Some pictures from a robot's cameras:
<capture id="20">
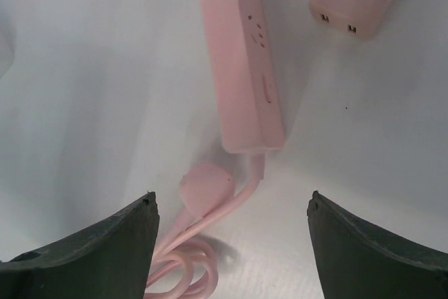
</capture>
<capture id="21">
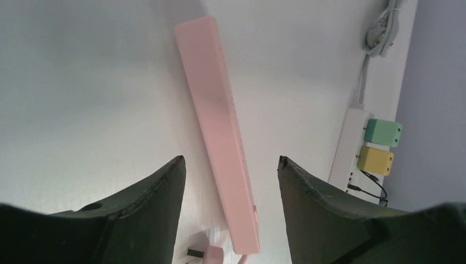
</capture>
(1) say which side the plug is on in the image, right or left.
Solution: Right
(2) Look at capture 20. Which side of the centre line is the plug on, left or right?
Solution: Right
